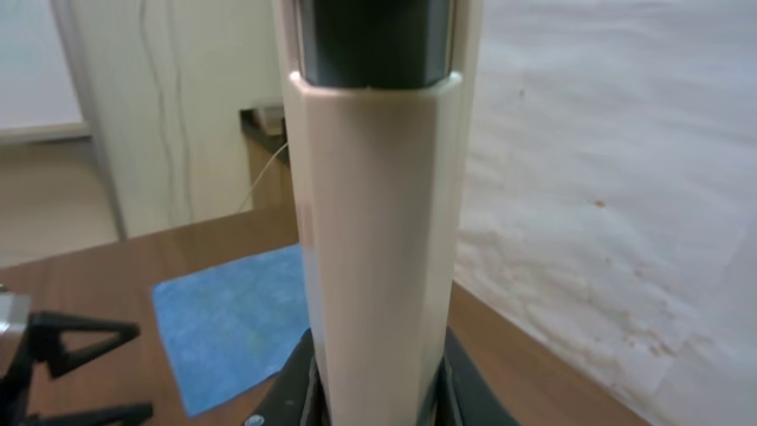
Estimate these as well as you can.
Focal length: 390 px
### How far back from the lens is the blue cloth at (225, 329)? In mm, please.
607 mm

